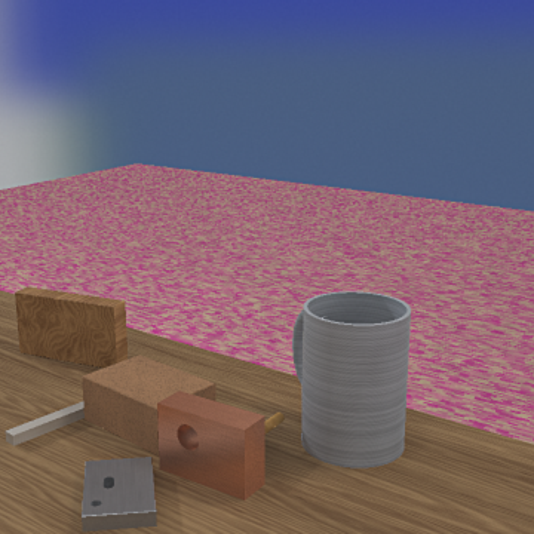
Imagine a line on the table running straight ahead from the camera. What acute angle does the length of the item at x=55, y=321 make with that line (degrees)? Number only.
68
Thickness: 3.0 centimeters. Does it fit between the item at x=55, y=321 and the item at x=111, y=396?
Yes
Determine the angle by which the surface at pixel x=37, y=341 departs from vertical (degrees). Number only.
0
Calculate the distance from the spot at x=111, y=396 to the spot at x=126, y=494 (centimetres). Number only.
11.7
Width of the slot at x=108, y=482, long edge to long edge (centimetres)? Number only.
0.7
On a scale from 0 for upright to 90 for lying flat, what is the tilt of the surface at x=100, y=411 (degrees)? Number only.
0
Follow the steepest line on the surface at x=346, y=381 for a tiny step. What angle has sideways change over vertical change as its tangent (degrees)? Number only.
0
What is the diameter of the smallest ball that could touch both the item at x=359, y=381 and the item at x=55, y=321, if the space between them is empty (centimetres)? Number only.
18.5
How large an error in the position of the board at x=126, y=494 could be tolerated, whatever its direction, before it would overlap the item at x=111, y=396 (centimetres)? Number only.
2.1
